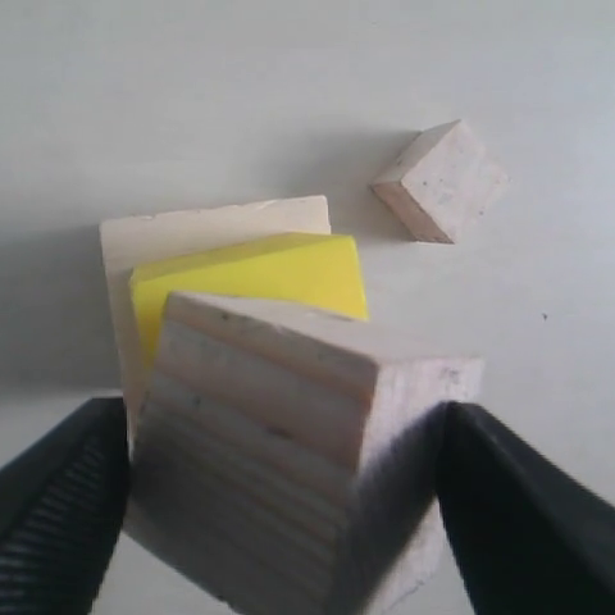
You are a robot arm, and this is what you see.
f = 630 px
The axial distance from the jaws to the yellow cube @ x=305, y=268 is 5.5 cm.
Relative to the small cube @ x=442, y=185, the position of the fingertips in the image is lower.
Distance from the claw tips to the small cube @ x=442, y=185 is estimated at 18.4 cm.
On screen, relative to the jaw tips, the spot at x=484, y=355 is higher.
